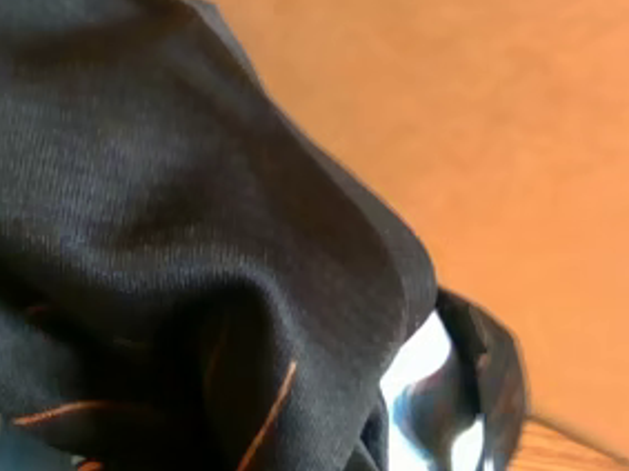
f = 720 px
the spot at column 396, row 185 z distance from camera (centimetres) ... 29.9
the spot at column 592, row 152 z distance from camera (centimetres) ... 26.5
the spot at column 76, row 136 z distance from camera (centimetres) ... 10.1
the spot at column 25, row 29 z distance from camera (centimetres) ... 10.7
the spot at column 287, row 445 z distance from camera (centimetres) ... 8.2
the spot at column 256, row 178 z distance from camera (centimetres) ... 10.4
